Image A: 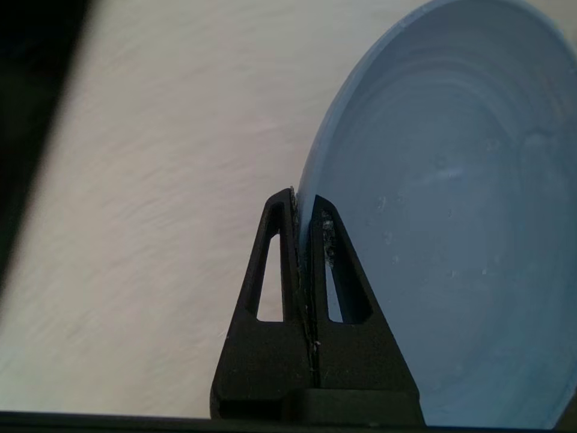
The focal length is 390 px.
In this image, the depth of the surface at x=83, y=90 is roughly 0.220 m.
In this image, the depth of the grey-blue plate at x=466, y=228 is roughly 0.196 m.
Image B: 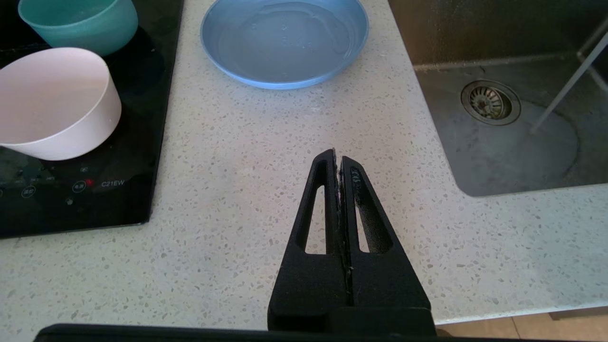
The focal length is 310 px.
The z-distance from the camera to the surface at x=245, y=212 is 0.290 m.
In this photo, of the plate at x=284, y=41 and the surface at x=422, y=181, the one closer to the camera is the surface at x=422, y=181.
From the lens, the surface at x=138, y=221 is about 0.284 m away.
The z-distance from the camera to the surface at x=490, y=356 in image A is 0.203 m.
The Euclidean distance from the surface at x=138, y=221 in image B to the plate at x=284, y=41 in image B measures 0.272 m.
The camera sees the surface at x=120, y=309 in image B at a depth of 0.253 m.
